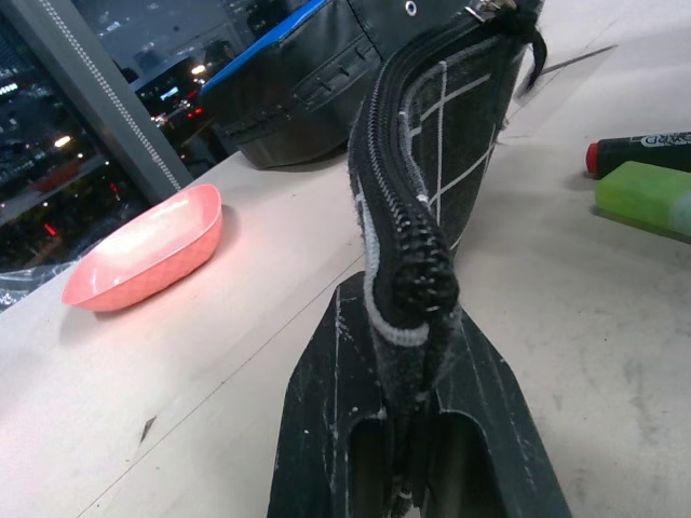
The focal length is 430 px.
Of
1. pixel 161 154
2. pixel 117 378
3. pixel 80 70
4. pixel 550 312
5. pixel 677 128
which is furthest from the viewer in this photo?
pixel 161 154

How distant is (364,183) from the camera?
0.228ft

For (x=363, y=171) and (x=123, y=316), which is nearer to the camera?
(x=363, y=171)

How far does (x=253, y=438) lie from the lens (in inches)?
7.15

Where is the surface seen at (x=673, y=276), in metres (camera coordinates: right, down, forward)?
(0.121, 0.006, 0.154)

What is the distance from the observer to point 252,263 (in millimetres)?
322

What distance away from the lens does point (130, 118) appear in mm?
755

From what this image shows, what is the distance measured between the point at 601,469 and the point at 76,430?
26.9 cm

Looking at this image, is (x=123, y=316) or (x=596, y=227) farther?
(x=123, y=316)

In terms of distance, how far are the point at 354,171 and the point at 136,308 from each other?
0.332 meters

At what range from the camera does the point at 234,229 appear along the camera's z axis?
15.57 inches

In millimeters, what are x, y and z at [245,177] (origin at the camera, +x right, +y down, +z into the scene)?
(-121, -100, 513)

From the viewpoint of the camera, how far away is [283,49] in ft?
1.120

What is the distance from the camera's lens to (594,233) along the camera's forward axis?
0.617ft

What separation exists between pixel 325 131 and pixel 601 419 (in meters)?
0.320

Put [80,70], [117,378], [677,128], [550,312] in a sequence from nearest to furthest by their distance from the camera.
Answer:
[550,312]
[677,128]
[117,378]
[80,70]

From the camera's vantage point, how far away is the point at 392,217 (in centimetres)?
6.2

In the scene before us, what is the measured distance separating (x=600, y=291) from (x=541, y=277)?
0.079 ft

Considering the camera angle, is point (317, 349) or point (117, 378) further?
point (117, 378)

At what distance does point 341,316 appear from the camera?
75mm

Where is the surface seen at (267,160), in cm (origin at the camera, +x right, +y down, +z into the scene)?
(-8.8, -11.3, 47.6)

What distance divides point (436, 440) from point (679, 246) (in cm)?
15.7

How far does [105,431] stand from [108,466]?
0.031m
